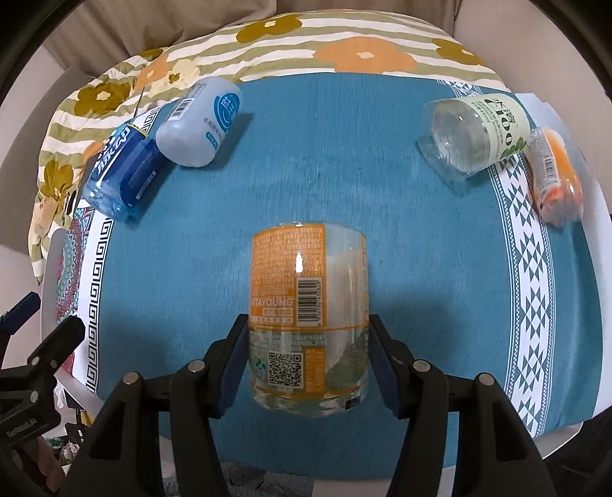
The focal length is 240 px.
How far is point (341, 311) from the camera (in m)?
0.09
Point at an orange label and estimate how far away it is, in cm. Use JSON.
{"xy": [308, 310], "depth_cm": 8.9}
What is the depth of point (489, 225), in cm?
14.7
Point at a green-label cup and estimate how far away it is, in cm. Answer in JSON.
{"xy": [478, 132], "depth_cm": 11.1}
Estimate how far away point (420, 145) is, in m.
0.17
